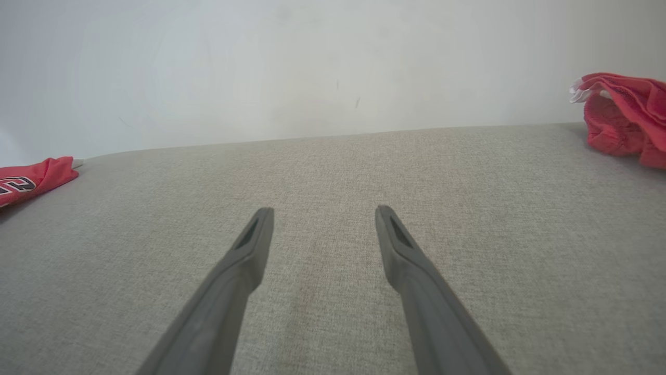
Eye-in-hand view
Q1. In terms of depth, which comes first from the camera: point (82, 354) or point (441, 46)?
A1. point (82, 354)

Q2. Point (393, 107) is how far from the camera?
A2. 0.447 meters

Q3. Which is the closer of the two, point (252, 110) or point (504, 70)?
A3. point (504, 70)

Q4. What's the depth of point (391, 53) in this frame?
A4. 0.401 meters

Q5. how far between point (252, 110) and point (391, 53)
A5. 0.280 meters

